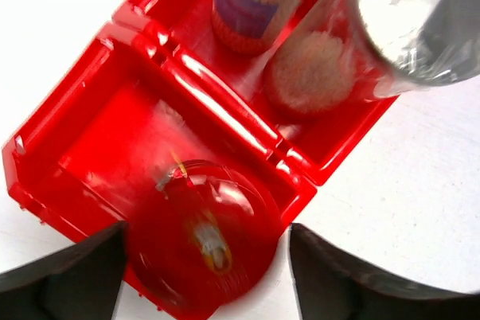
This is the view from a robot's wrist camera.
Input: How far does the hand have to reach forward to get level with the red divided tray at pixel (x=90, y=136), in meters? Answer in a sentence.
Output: The approach depth from the fingertips to the red divided tray at pixel (x=90, y=136) is about 0.110 metres.
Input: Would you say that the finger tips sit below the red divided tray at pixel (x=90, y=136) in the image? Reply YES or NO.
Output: YES.
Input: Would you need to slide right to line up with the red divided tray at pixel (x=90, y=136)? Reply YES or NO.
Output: NO
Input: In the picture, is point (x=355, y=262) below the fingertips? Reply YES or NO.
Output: YES.
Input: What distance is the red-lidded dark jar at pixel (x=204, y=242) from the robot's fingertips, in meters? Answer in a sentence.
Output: The distance from the fingertips to the red-lidded dark jar at pixel (x=204, y=242) is 0.014 metres.
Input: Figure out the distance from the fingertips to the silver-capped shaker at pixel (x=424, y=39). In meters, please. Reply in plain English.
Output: Distance from the fingertips to the silver-capped shaker at pixel (x=424, y=39): 0.114 metres.
